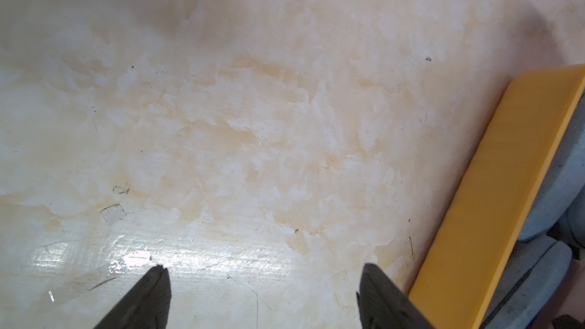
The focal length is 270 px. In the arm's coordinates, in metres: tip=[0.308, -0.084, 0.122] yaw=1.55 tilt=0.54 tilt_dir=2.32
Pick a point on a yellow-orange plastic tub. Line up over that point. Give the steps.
Yellow-orange plastic tub: pixel (461, 272)
Where the gripper would land: (198, 193)
Gap right in the image ≈ 0.235 m
Gap up in the image ≈ -0.090 m
Image right, in the arm's axes = (cos(yaw), sin(yaw)) = (cos(1.55), sin(1.55)) = (0.021, 1.000)
Image up, in the arm's axes = (-sin(yaw), cos(yaw)) = (-1.000, 0.021)
Move = gap right × image right + gap up × image up = 0.235 × (0.021, 1.000) + (-0.090) × (-1.000, 0.021) = (0.095, 0.233) m
New position = tip + move = (0.308, -0.084) + (0.095, 0.233) = (0.403, 0.149) m
Length of the move = √(0.095² + 0.233²) = 0.252 m
Already lined up (within 0.02 m)? 0.252 ≥ 0.02, so no
